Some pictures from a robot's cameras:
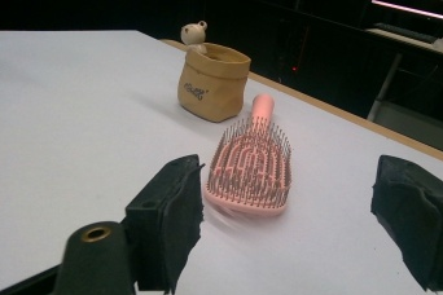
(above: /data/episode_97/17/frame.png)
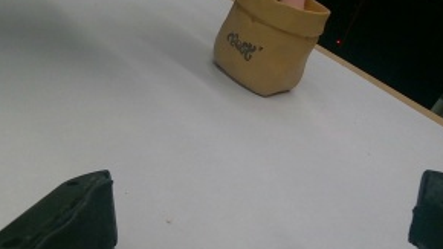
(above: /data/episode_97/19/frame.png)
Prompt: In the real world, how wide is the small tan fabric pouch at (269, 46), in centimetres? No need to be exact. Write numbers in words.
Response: eight centimetres

